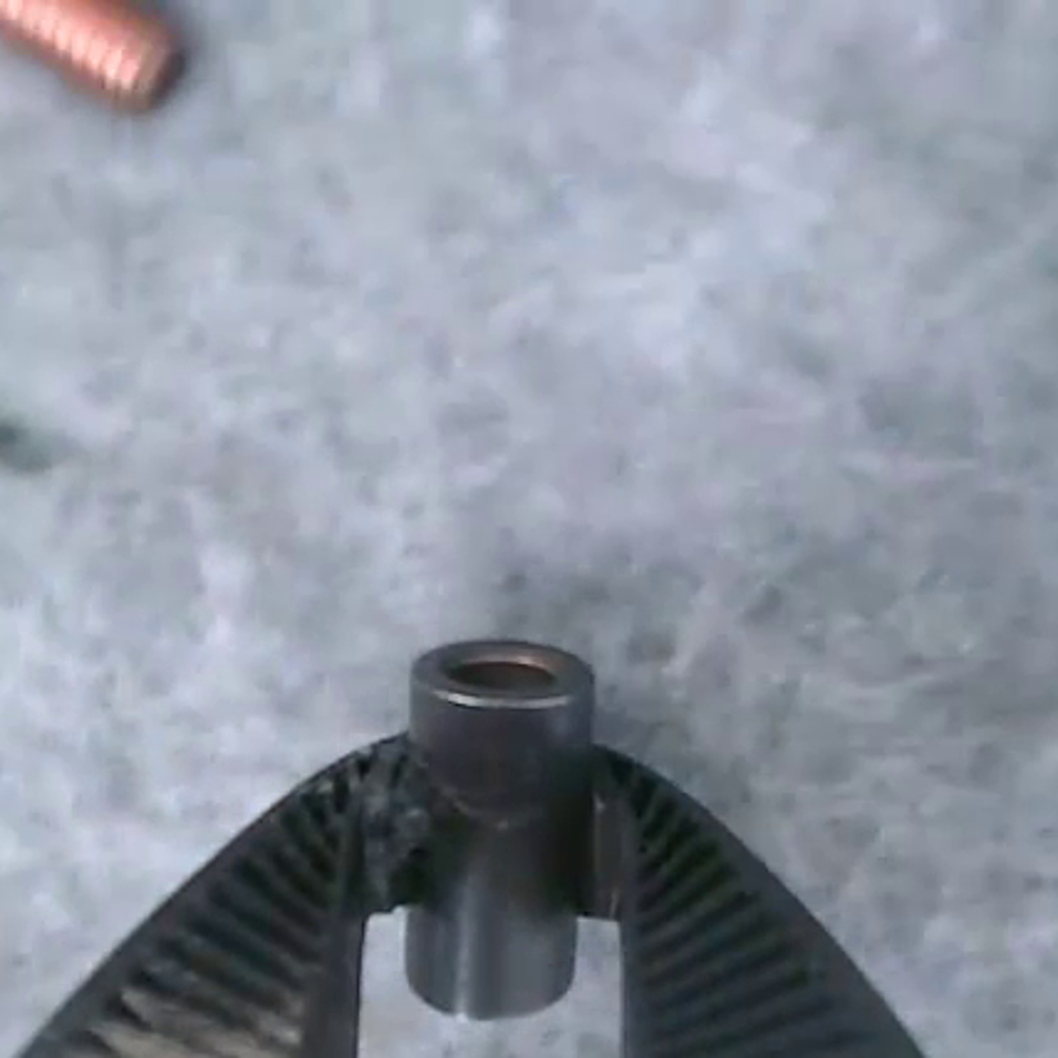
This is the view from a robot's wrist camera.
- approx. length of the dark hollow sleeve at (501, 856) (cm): 3.8
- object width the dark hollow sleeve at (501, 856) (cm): 1.6
